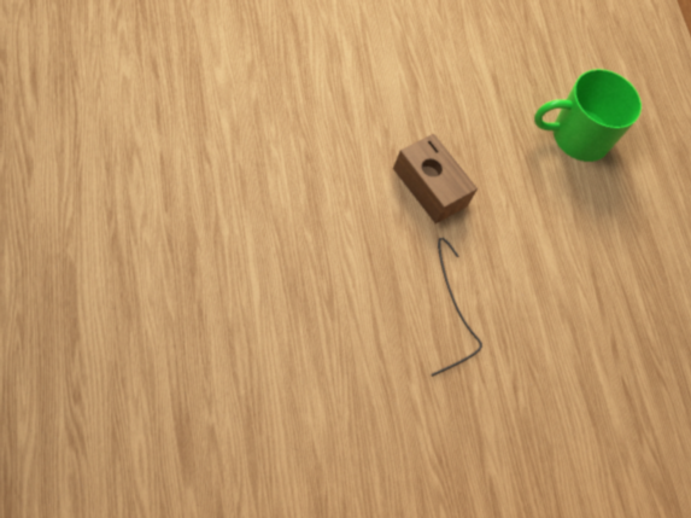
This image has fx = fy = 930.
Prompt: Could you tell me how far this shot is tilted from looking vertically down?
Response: approximately 30 deg

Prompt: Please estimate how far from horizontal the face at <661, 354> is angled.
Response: approximately 0 deg

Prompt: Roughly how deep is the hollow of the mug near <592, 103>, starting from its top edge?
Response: approximately 7 cm

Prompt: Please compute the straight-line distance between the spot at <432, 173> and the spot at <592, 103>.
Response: approximately 25 cm

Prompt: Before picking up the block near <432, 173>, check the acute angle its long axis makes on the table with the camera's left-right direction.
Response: approximately 55 deg

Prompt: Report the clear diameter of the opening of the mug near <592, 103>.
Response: approximately 8 cm

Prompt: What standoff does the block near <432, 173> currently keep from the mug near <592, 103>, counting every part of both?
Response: approximately 12 cm

